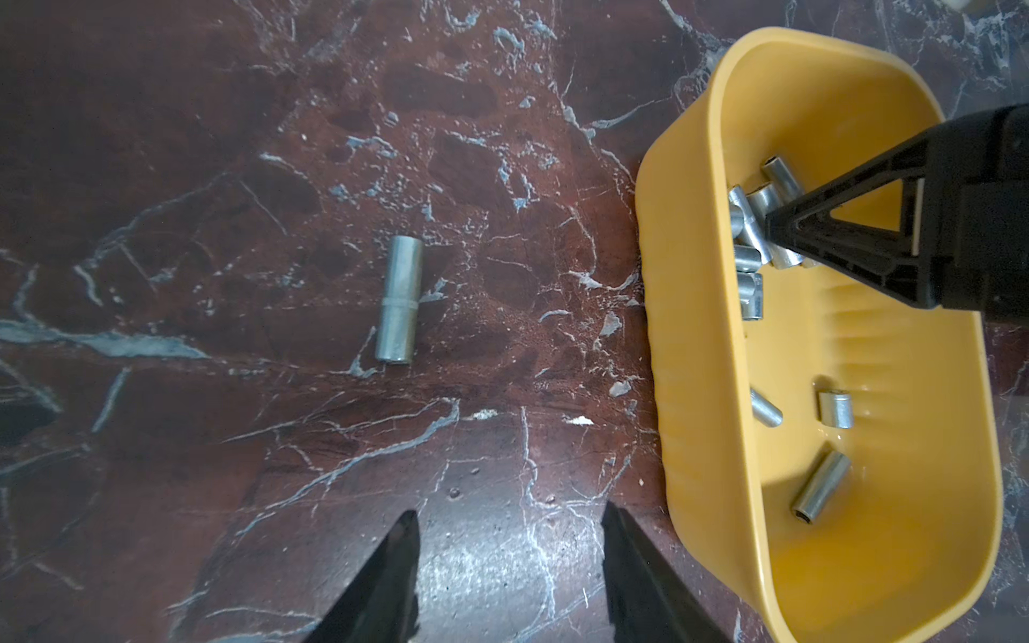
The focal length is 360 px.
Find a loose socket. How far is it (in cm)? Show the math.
Pixel: (400, 298)
Opposite edges: (392, 363), (409, 237)
Size in the image = √((409 - 392)² + (363 - 237)²) = 127 px
Real size ≈ 4.8 cm
Depth = focal length × real size / size in the image = 360 × 4.8 / 127 = 13.6 cm
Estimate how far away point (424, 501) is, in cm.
15.6
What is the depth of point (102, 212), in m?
0.128
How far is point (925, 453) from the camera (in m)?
0.198
